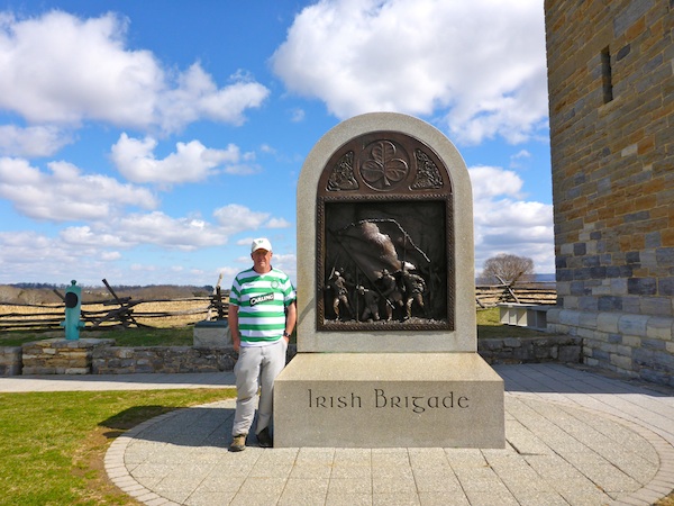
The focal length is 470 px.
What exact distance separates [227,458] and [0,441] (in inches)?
96.7

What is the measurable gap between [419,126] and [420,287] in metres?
1.62

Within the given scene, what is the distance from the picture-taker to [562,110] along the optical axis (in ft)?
32.0

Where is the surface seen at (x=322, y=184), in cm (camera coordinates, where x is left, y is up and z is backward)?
(14, 69, -476)

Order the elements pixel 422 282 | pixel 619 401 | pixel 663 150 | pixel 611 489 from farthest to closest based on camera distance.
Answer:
pixel 663 150
pixel 619 401
pixel 422 282
pixel 611 489

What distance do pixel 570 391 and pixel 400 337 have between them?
334 centimetres

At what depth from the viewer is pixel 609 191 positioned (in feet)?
27.4

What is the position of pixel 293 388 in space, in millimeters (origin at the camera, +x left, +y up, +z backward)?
(381, -1193, -4160)

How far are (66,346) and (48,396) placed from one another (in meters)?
2.58

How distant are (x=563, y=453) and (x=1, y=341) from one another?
41.5ft

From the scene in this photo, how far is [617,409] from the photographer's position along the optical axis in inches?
217

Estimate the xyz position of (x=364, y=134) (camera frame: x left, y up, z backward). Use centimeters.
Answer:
(-28, 120, -477)

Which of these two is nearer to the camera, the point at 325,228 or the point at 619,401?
the point at 325,228

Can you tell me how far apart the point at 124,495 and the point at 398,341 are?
265cm

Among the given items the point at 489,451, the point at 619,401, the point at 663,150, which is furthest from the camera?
the point at 663,150

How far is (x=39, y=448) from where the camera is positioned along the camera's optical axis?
438 cm

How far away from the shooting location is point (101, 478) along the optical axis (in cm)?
363

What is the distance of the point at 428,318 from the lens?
473cm

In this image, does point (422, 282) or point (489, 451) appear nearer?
point (489, 451)

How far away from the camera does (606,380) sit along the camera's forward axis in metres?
7.33

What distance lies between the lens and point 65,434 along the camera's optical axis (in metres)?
4.78

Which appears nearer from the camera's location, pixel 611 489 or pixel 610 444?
pixel 611 489

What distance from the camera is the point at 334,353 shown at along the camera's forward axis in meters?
4.72
